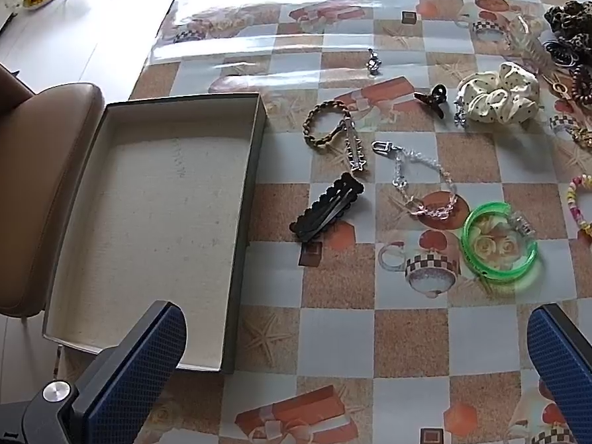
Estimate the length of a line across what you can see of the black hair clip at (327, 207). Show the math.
Actual size ≈ 8.1 cm
Edges: (296, 239), (356, 180)
Apparent size = √((356 − 296)² + (239 − 180)²) = 84 px
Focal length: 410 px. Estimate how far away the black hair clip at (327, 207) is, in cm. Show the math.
Depth = focal length × actual size ÷ apparent size = 410 × 8.1 ÷ 84 = 39.5 cm
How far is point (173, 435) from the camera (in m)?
0.293
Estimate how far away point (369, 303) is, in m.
0.357
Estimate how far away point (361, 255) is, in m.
0.379
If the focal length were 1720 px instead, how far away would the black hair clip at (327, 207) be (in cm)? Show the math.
Depth = focal length × actual size ÷ apparent size = 1720 × 8.1 ÷ 84 = 165.9 cm
